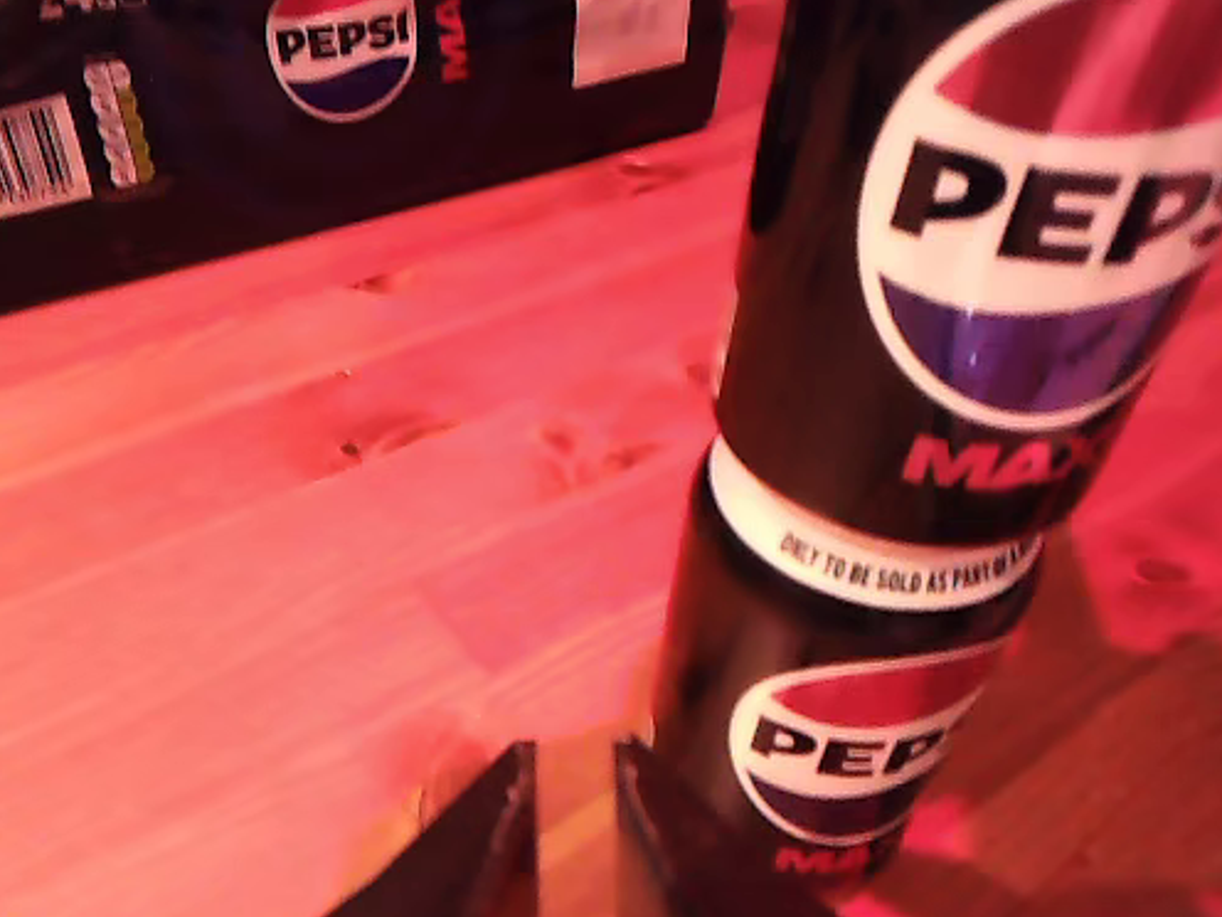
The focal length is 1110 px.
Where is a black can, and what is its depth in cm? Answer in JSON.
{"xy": [1021, 124], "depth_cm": 12.8}
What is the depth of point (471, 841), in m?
0.104
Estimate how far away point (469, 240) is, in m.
0.452
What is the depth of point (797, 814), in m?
0.227
